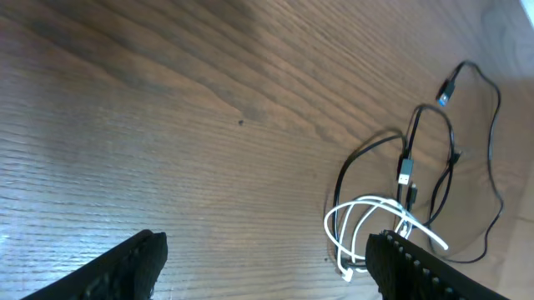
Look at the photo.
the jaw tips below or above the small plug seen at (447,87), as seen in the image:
below
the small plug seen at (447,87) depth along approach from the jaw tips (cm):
31.5
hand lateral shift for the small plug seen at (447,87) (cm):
25.6 to the right
